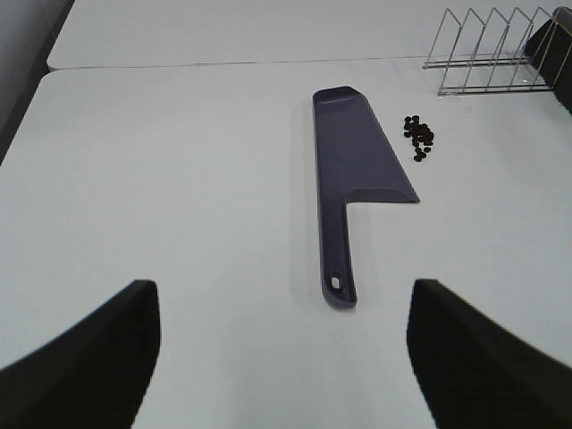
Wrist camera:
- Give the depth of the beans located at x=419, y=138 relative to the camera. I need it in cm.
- 54 centimetres
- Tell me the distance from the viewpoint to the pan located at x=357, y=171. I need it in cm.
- 50 centimetres
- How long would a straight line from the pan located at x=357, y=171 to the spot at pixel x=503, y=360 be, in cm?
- 43 centimetres
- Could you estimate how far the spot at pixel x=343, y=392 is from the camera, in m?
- 0.34 metres
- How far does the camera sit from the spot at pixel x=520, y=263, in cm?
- 42 centimetres
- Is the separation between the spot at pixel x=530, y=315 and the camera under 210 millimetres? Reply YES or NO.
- NO
